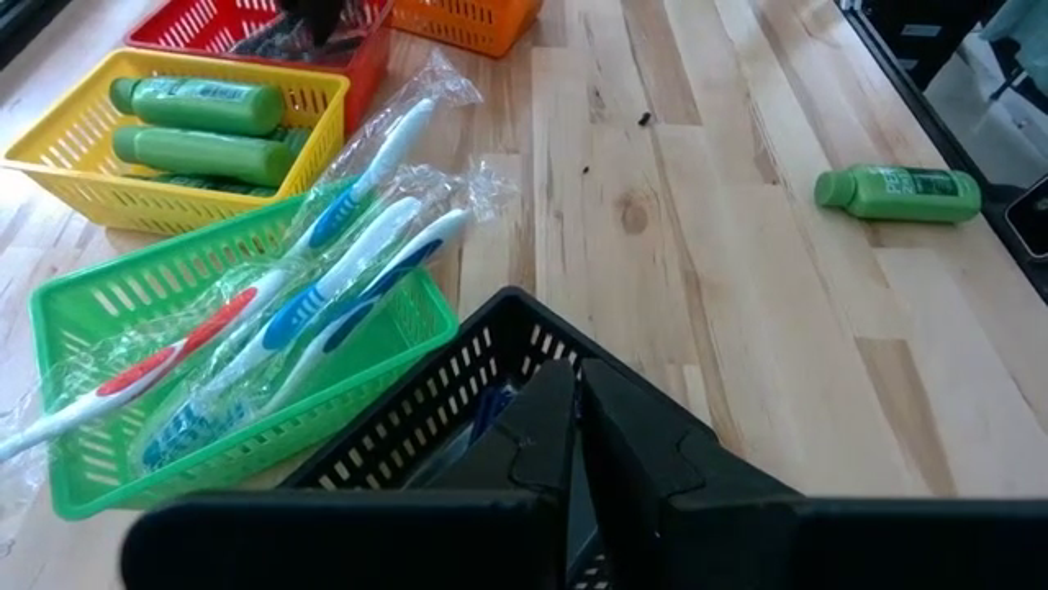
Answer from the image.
To reach the yellow basket at pixel column 63, row 154 from the image centre, should the gripper move towards or away from the image's right edge?
[A] towards [B] away from
[B] away from

If this photo were flipped horizontally, which side would the green mini bottle at pixel column 878, row 190 be on, left or right?
[A] left [B] right
[A] left

Suppose the yellow basket at pixel column 63, row 154 gets bumped leftward in the photo. Does that move it toward the centre?
[A] yes [B] no
[B] no

Laying a cloth over one half of the frame, left or right, which half leaves the part of the green basket at pixel column 154, row 279 covered?
[A] right [B] left
[B] left

